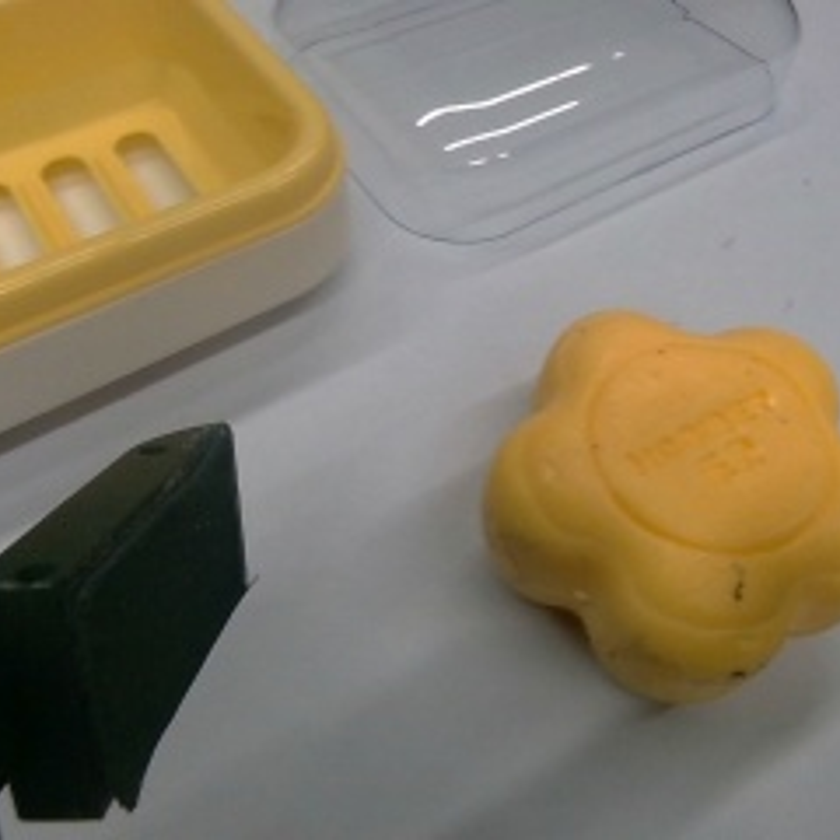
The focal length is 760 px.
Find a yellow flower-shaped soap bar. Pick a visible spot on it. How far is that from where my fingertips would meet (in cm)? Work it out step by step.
Where the fingertips would meet: at (541, 471), depth ≈ 11.4 cm
Yellow flower-shaped soap bar: at (680, 481), depth ≈ 11.1 cm
Ahead = object depth - fingertip depth = 11.1 - 11.4 = -0.3 cm
Right of the fingertips ≈ 2.0 cm
Down from the fingertips ≈ 0.1 cm
Distance = √(ahead² + right² + down²) = √((-0.3)² + 2.0² + 0.1²) = 2.0 cm
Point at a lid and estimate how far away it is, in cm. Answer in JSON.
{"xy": [509, 103], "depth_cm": 21.3}
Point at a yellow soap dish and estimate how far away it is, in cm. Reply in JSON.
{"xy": [40, 169], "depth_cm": 17.4}
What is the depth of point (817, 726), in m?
0.13
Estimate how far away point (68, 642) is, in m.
0.06
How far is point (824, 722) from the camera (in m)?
0.13
